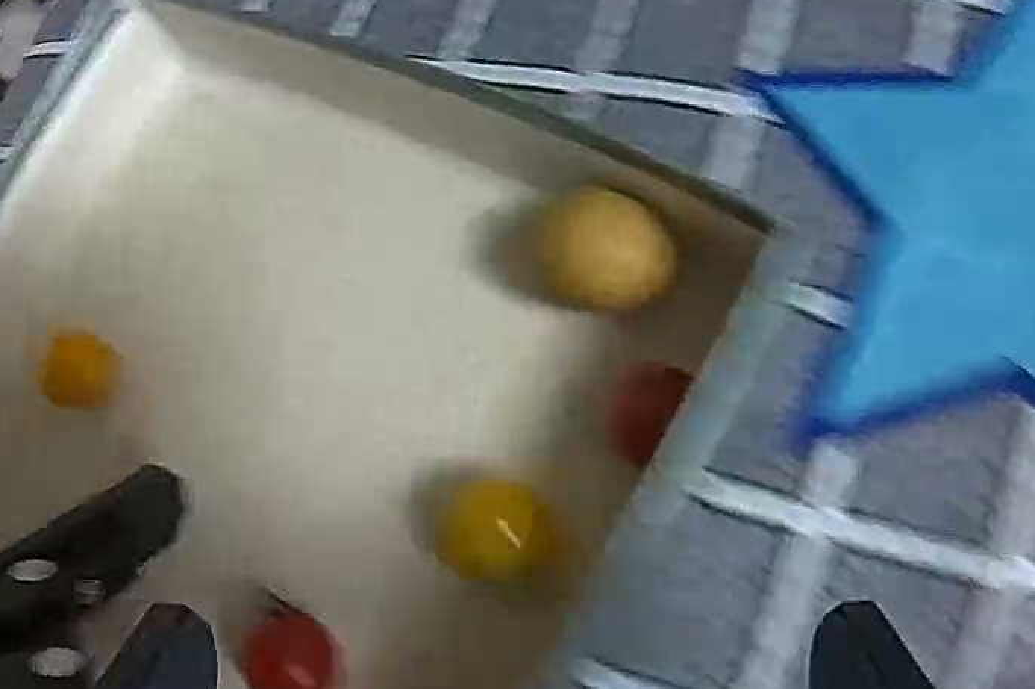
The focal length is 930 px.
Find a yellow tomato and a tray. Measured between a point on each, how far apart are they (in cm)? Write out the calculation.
Yellow tomato: at (496, 532), depth ~ 17.9 cm
Tray: at (261, 191), depth ~ 24.1 cm
Offset in the image plane ~ 10.2 cm
Depth offset = 24.1 - 17.9 = 6.2 cm
Distance = sqrt(offset in the image plane**2 + depth offset**2) = sqrt(10.2**2 + 6.2**2) = 11.9 cm
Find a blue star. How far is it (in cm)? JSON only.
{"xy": [1003, 221], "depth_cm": 17.4}
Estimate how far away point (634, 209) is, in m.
0.18
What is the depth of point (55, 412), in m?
0.25
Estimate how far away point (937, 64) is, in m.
0.19
